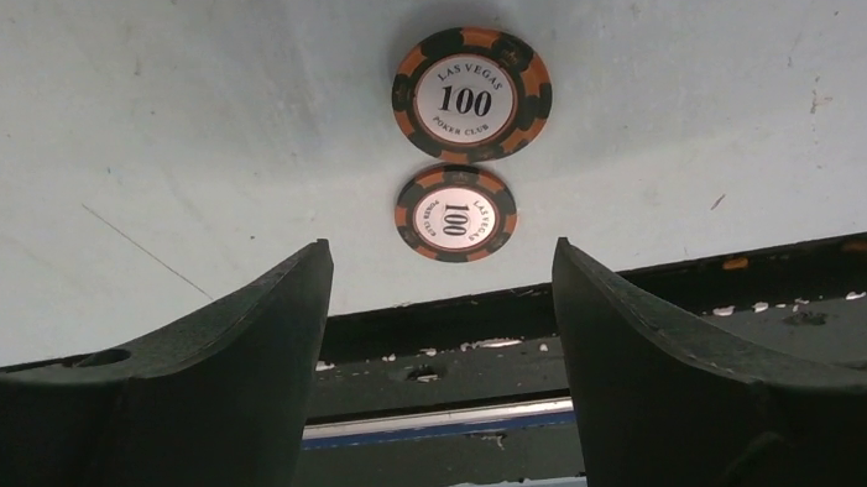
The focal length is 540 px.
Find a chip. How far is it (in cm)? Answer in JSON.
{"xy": [473, 80], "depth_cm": 14.2}
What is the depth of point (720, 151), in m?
0.160
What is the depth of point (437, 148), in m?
0.155
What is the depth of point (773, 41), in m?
0.139
